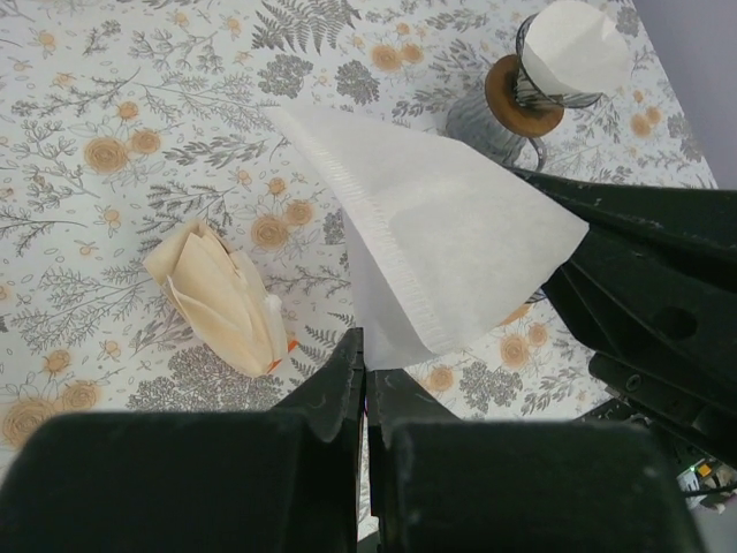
Operator: For this photo, is point (x=561, y=158) or point (x=599, y=93) closer to the camera?
Robot: Point (x=599, y=93).
Operator: Which is further into the scene, point (x=143, y=328) or point (x=658, y=175)?
Robot: Point (x=658, y=175).
Operator: quick q: point (x=653, y=50) under 1800 mm from the cam?
Robot: Yes.
